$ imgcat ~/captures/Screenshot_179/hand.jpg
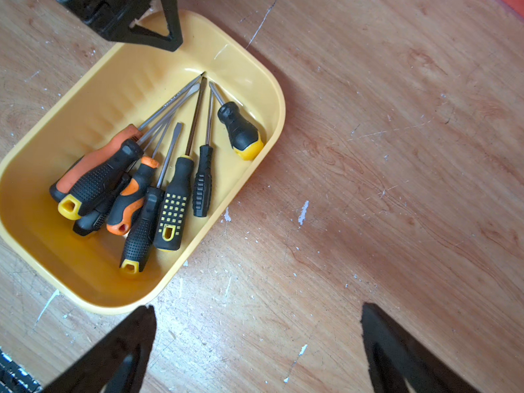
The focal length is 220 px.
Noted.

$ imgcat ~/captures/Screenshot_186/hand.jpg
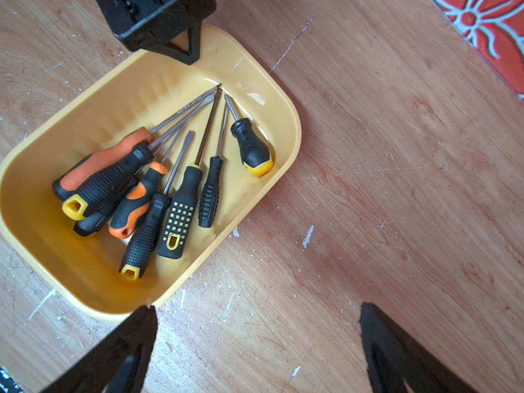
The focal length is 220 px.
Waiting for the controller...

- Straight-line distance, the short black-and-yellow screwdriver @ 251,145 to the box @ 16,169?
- 20.9 cm.
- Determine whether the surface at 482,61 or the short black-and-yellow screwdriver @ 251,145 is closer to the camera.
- The short black-and-yellow screwdriver @ 251,145.
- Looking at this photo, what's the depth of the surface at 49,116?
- 23.6 cm.
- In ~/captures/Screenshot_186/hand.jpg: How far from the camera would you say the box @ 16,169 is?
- 17.9 cm.
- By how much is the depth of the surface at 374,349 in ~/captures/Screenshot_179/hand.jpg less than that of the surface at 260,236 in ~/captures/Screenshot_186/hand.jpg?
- 17.5 cm.
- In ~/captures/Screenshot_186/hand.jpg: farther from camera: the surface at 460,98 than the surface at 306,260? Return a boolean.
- True
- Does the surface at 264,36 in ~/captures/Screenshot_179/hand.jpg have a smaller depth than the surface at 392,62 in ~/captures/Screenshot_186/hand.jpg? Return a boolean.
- True
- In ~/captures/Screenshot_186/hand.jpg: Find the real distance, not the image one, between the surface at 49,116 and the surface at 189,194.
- 17.7 cm.
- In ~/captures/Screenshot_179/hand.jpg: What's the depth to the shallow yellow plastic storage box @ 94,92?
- 20.7 cm.
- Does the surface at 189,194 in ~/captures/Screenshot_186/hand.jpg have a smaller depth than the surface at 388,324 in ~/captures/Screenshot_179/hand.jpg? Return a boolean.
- False
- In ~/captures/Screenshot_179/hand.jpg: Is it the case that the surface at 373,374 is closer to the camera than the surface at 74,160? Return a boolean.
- True
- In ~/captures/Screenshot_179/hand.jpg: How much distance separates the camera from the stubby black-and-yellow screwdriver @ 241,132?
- 23.9 cm.
